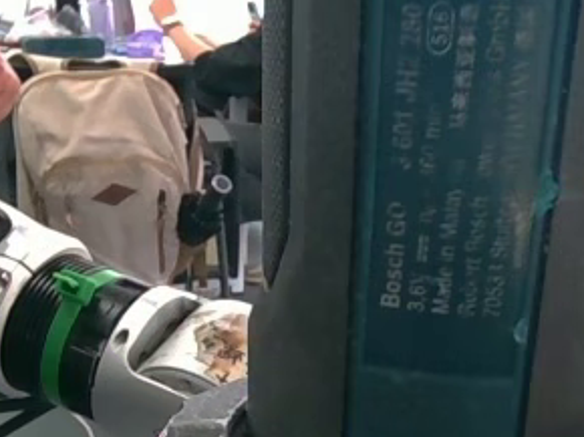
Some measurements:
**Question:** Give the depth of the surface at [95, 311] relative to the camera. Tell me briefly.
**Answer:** The surface at [95, 311] sits about 278 mm away.

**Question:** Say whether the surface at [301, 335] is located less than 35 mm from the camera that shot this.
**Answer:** No

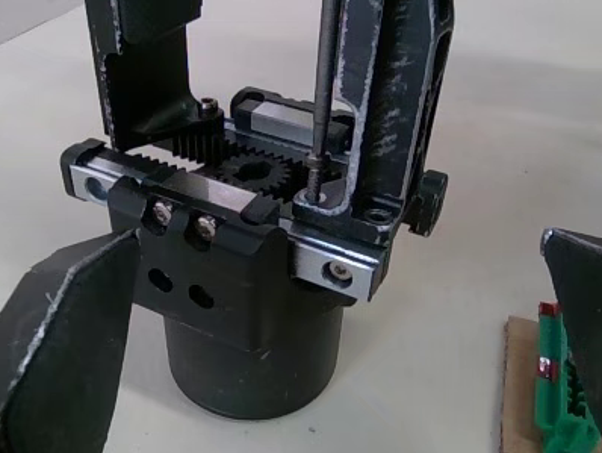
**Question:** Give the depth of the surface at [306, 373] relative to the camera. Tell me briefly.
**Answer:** The surface at [306, 373] sits about 148 mm away.

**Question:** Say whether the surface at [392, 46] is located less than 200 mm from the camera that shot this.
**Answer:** Yes

